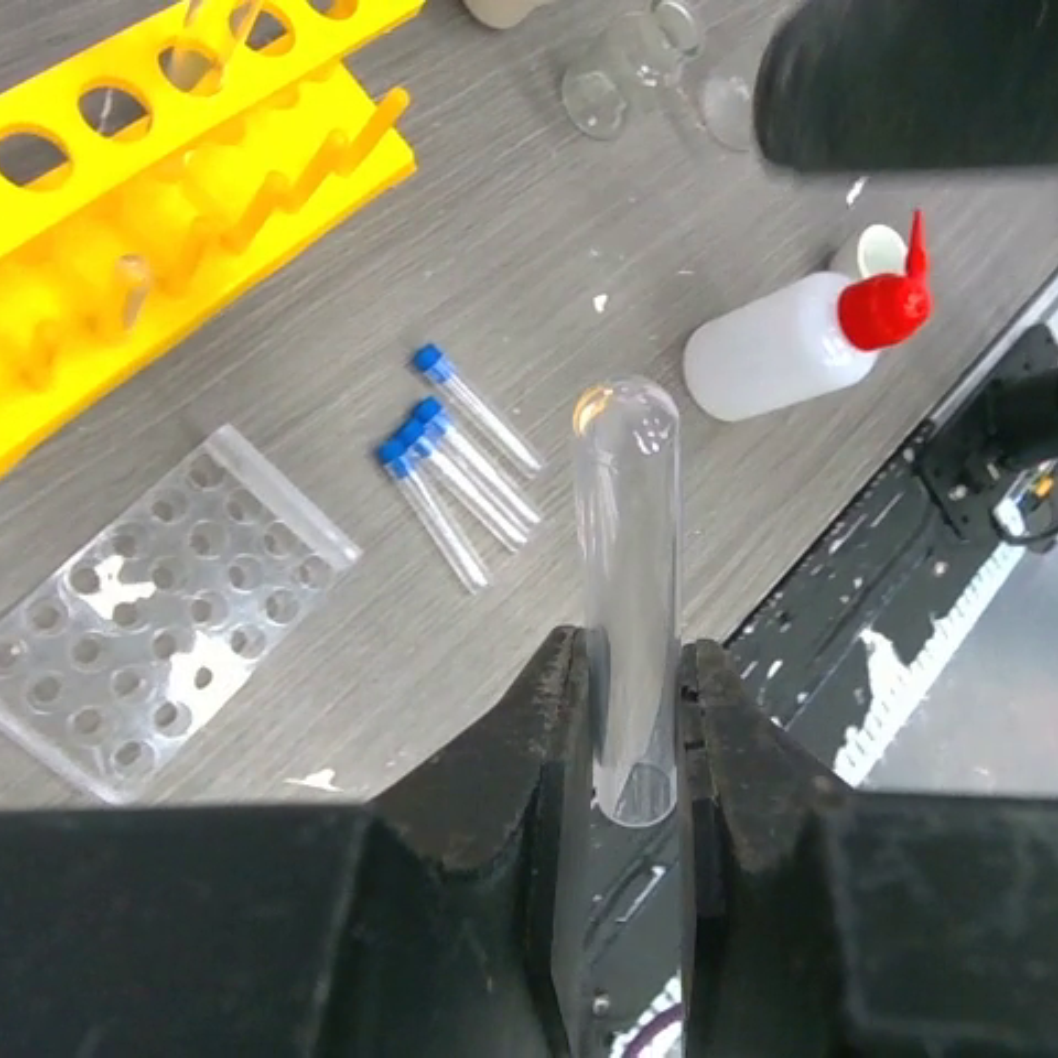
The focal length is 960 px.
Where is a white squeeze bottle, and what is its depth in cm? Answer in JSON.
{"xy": [796, 342], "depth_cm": 47.0}
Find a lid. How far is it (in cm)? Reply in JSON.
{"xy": [887, 303], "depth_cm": 43.6}
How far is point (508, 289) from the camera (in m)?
0.487
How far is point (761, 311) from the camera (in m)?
0.490
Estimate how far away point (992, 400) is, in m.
0.674
